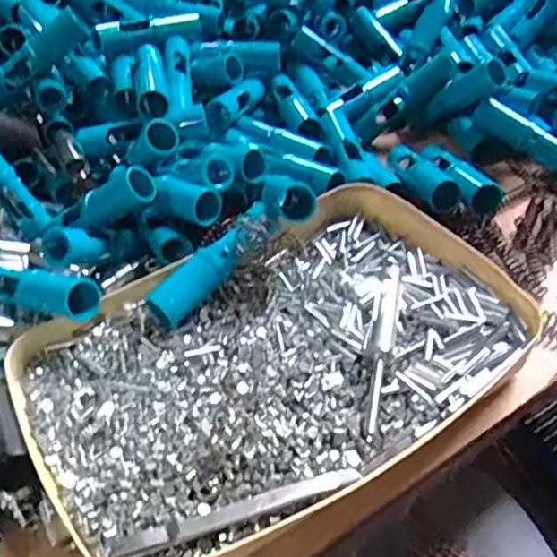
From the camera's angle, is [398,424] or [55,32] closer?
[398,424]

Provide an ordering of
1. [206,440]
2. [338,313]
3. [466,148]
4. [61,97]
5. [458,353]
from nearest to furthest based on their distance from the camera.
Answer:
[206,440]
[458,353]
[338,313]
[61,97]
[466,148]

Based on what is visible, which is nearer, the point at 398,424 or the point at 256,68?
the point at 398,424

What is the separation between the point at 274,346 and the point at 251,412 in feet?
0.20

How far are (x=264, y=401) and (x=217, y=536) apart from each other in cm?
9.2

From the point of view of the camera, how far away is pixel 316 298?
461 millimetres

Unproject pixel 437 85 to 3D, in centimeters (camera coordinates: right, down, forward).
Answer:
(16.8, -20.3, 63.7)

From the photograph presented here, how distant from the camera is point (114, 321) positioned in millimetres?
454

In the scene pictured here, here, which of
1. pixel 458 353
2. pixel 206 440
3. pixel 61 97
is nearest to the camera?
pixel 206 440

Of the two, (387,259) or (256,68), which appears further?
(256,68)

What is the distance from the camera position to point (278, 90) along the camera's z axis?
26.07 inches

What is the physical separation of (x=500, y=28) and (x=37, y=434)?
683 millimetres

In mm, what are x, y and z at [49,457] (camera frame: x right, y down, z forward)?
(-139, 109, 361)

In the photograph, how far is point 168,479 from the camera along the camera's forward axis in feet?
1.11

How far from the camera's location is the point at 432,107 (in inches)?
25.37

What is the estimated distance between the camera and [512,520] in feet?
1.68

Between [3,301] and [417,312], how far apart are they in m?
0.32

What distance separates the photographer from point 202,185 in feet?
1.56

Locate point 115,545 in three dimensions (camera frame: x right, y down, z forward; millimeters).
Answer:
(-86, 140, 310)

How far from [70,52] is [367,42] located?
0.37 m

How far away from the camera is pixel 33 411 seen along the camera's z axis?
389 mm

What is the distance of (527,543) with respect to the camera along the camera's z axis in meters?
0.50

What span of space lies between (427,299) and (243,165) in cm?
18.7
